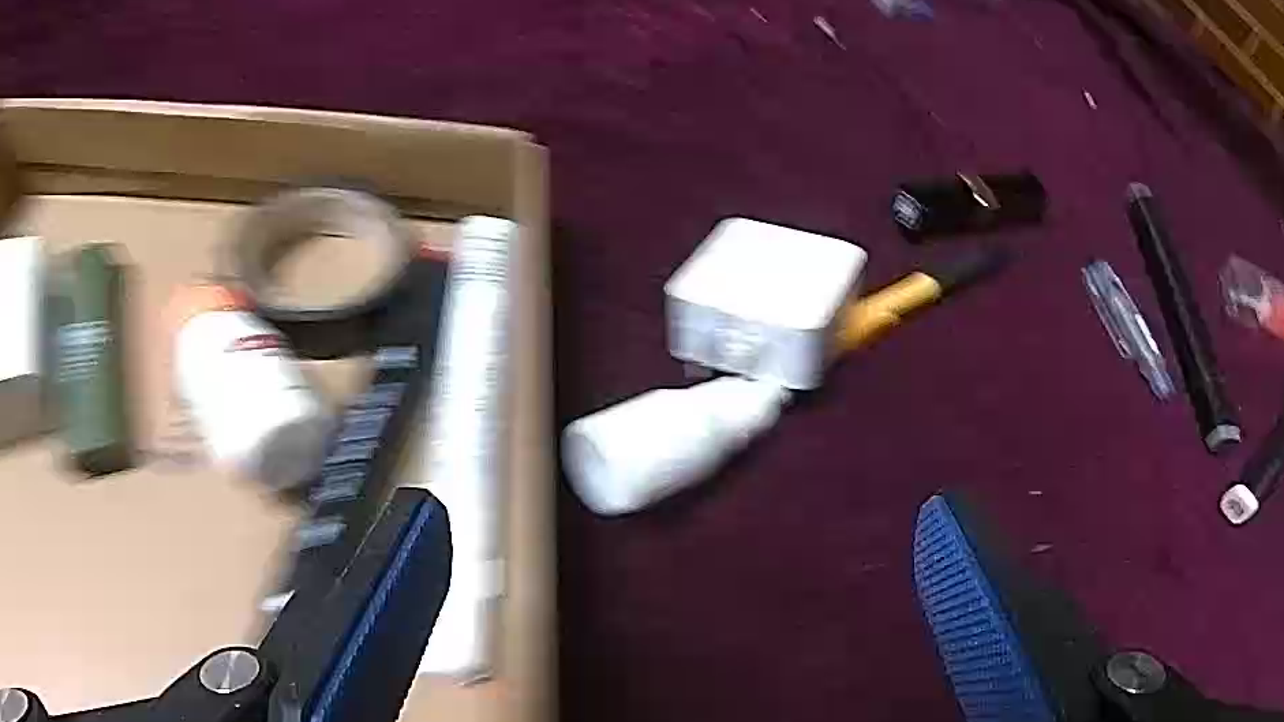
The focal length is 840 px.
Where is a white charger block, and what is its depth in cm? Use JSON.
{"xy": [751, 306], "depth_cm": 23.6}
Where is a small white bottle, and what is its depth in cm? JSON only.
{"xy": [250, 399], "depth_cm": 18.4}
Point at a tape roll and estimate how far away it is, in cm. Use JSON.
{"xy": [341, 324], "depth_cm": 21.6}
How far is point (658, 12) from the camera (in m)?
0.385
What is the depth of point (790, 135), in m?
0.342
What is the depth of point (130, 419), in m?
0.193
